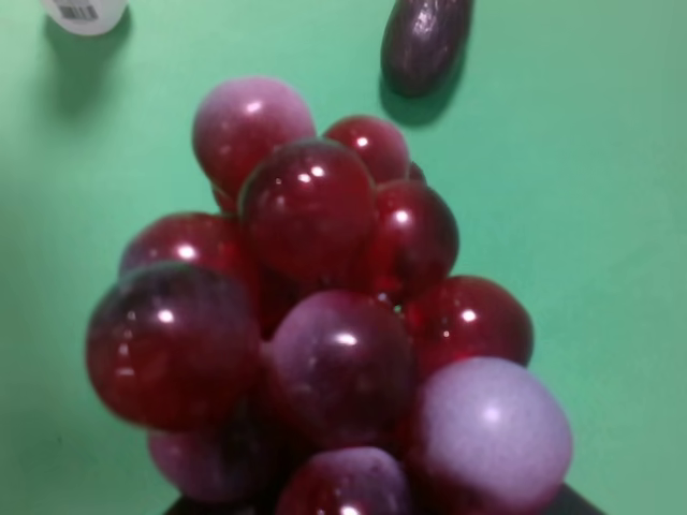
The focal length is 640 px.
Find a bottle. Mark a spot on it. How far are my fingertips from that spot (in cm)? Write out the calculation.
Where the fingertips would meet: pixel (366, 427), depth ≈ 12.0 cm
Bottle: pixel (79, 16), depth ≈ 35.1 cm
Ahead = object depth − fingertip depth = 35.1 − 12.0 = 23.1 cm
Right of the fingertips ≈ -14.5 cm
Down from the fingertips ≈ -16.3 cm
Total distance = √(ahead² + right² + down²) = √(23.1² + (-14.5)² + (-16.3)²) = 31.8 cm
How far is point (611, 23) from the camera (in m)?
0.402
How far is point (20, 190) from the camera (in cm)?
33.1
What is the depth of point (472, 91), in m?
0.376
